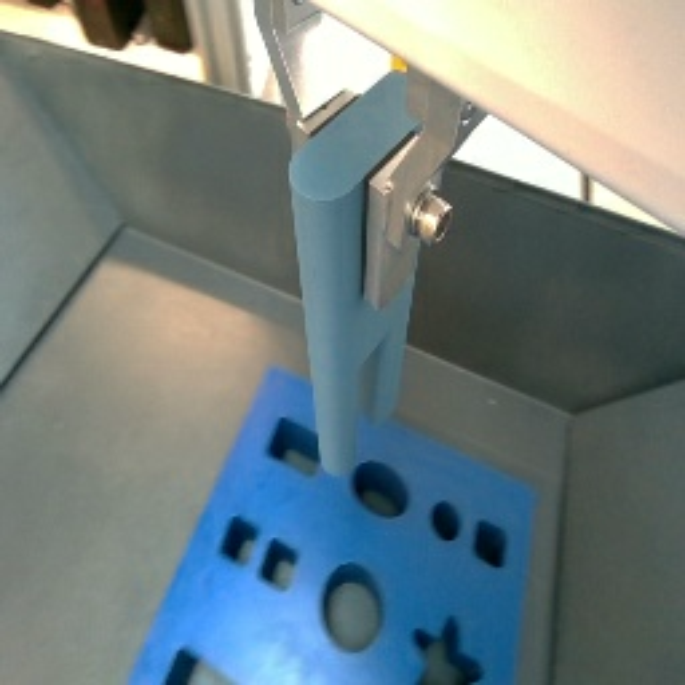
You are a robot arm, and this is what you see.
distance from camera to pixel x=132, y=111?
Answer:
40.1 centimetres.
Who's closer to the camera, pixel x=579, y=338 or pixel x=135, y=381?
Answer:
Pixel x=579, y=338.
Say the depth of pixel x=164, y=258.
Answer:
49.3 centimetres.
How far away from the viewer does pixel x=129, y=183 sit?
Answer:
46.7 centimetres.
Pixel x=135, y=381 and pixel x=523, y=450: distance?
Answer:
38.0 centimetres.
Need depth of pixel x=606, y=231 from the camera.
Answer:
31.3 centimetres.
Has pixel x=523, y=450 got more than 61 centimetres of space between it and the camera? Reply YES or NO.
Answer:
NO.
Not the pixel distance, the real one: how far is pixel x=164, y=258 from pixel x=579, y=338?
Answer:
44.1 centimetres.
